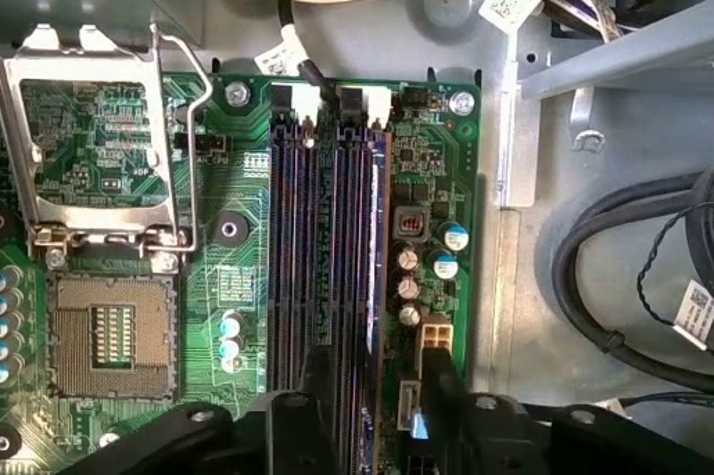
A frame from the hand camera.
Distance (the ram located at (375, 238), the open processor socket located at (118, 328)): 8.9 centimeters
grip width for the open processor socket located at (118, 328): 4.1 centimeters
